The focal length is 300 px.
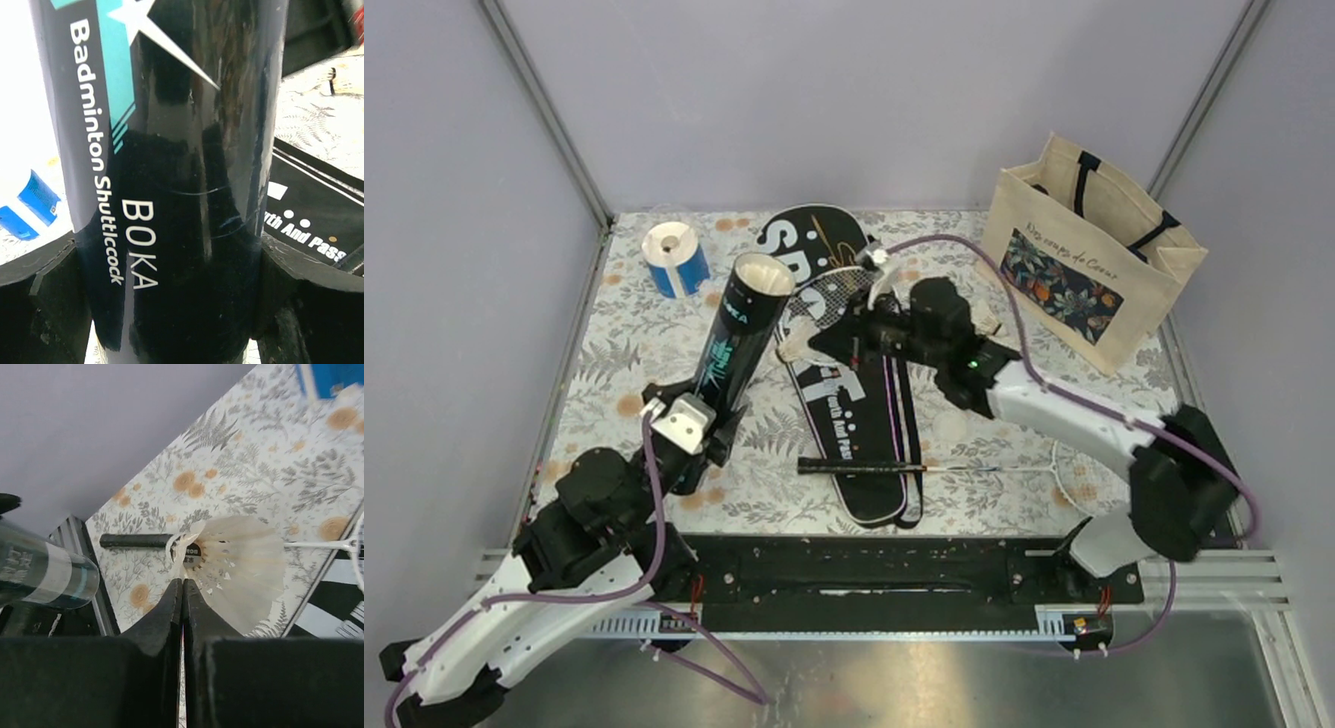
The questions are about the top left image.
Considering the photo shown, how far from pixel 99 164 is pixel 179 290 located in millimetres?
40

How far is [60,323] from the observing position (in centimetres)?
8.6

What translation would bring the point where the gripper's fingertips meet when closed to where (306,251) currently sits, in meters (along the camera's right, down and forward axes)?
(0.161, 0.065, 0.219)

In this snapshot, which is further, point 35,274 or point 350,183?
point 350,183

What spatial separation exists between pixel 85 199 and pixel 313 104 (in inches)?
22.26

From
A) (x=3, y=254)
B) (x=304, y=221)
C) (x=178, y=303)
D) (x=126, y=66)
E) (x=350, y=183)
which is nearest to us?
(x=126, y=66)

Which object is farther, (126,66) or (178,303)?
(178,303)

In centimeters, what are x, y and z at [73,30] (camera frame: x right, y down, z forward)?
(-2.3, -3.2, 6.2)

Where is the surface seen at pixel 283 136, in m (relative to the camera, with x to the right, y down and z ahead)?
(0.179, -0.079, 0.523)

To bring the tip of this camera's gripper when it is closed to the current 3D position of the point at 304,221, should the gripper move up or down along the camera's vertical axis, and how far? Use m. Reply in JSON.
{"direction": "down", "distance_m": 0.032}

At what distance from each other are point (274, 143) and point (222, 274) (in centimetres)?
47.0

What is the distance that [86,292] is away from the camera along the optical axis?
10.6 centimetres

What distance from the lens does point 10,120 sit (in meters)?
0.635

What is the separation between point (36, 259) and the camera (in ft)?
0.292

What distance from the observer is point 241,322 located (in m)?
0.096

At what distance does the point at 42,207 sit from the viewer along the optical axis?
51.9 centimetres

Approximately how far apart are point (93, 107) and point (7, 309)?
0.152 ft

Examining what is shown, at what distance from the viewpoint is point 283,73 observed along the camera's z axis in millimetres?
220

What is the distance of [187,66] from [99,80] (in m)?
0.019

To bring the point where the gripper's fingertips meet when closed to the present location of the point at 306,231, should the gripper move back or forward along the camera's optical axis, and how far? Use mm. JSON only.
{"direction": "forward", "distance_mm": 237}

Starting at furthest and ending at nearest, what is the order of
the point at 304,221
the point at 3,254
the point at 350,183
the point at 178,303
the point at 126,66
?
the point at 3,254 > the point at 350,183 > the point at 304,221 > the point at 178,303 > the point at 126,66

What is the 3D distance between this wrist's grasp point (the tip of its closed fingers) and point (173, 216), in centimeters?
7.7

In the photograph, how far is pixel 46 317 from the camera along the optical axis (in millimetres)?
76

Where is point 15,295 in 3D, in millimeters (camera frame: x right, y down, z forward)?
(-36, 25, 62)

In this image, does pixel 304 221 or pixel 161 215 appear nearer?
pixel 161 215

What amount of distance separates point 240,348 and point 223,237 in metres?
0.050

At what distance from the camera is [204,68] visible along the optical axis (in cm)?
6.2
